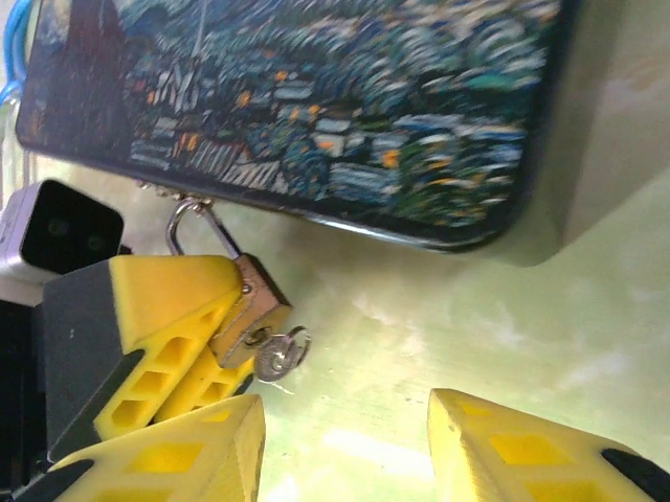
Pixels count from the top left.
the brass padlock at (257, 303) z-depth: 128 millimeters
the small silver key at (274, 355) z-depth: 130 millimeters
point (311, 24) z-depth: 102 millimeters
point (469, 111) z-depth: 79 millimeters
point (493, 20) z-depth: 78 millimeters
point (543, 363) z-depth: 141 millimeters
